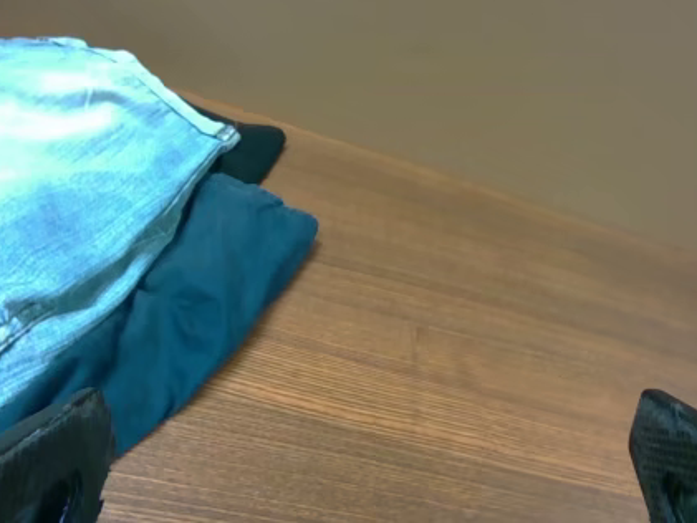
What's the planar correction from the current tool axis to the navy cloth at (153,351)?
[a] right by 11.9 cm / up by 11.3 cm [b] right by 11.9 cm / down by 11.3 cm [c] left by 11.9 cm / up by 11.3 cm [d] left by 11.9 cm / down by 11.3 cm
[d] left by 11.9 cm / down by 11.3 cm
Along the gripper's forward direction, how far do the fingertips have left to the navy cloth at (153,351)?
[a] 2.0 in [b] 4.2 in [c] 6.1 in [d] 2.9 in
[c] 6.1 in
